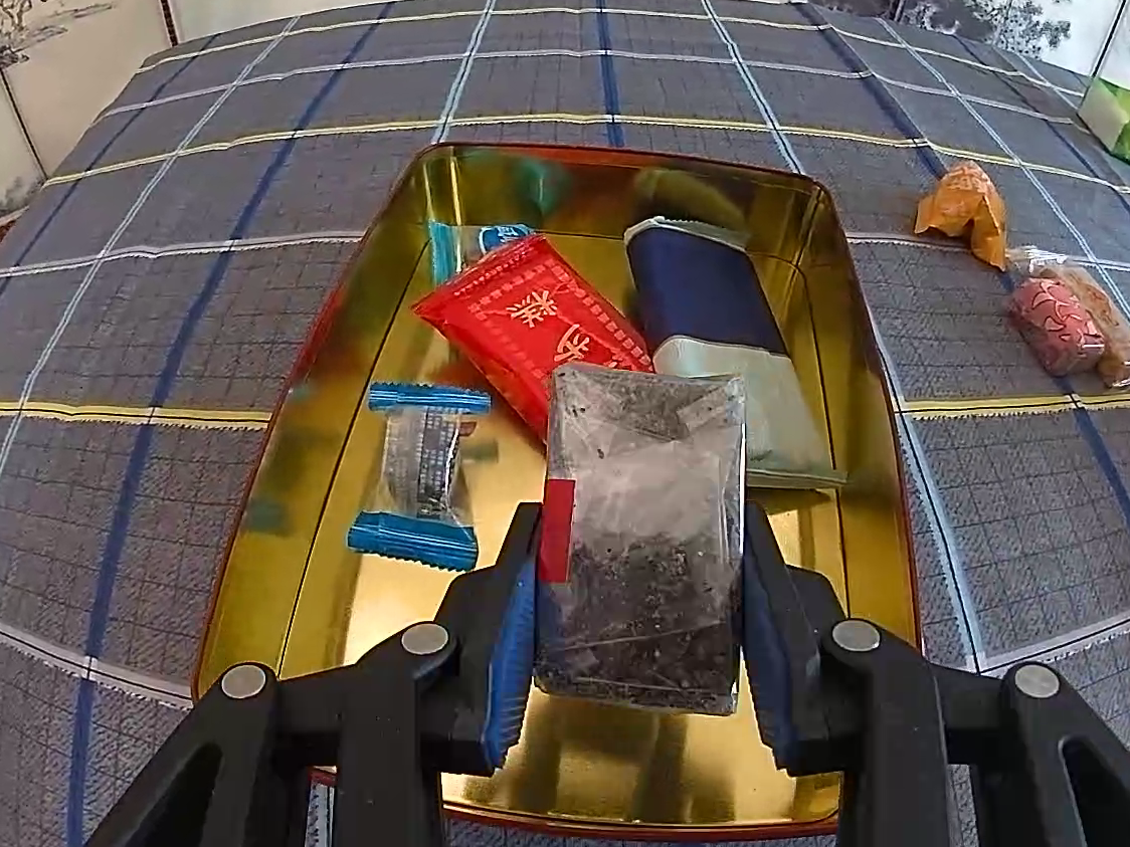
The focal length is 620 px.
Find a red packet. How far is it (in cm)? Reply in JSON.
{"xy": [534, 324], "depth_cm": 21.9}
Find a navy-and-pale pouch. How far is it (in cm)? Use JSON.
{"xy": [715, 324], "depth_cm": 22.5}
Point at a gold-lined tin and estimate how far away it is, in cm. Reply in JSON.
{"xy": [857, 324], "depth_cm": 20.5}
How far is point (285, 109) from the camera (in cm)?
36.5
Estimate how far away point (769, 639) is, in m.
0.081
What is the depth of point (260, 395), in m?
0.216
